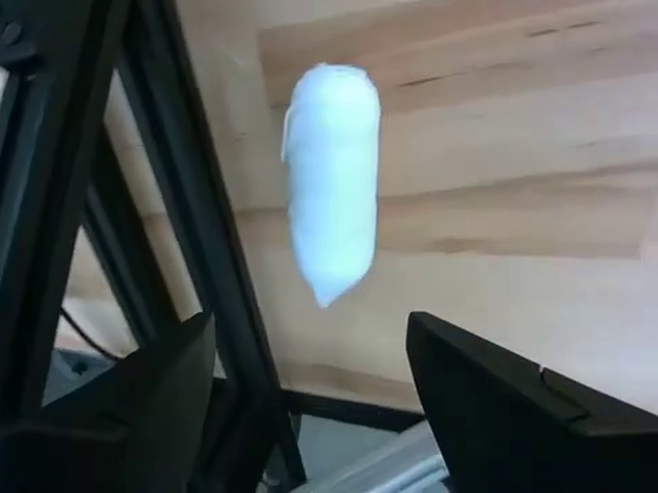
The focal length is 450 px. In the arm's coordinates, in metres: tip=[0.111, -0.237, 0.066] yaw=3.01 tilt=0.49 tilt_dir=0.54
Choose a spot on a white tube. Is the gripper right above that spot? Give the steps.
White tube: at (331, 181)
Going straight down, the gripper lands at: (364, 217)
Offset right in the picture ≈ -0.012 m
Offset up in the picture ≈ 0.014 m
Picture right, in the arm's axes = (cos(yaw), sin(yaw)) = (cos(3.01), sin(3.01)) = (-0.991, 0.131)
Picture up, in the arm's axes = (-sin(yaw), cos(yaw)) = (-0.131, -0.991)
Move = offset right · picture right + offset up · picture up = -0.012 · (-0.991, 0.131) + 0.014 · (-0.131, -0.991) = (0.010, -0.015) m
Goal = tip + move = (0.111, -0.237) + (0.010, -0.015) = (0.121, -0.252) m
Length of the move = √(0.010² + (-0.015)²) = 0.018 m
Lined up (within 0.02 m)? 0.018 < 0.02, so yes
